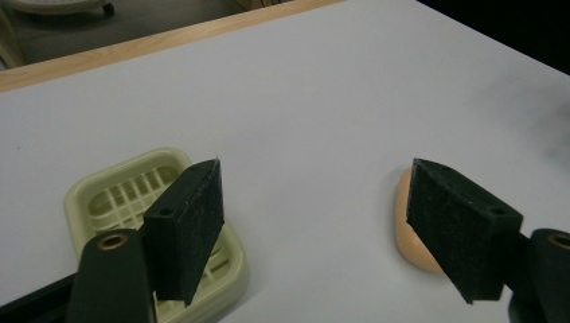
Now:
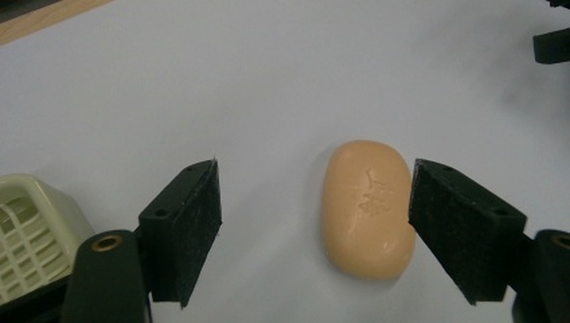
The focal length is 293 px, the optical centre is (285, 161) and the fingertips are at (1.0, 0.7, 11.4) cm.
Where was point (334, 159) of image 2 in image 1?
[403, 177]
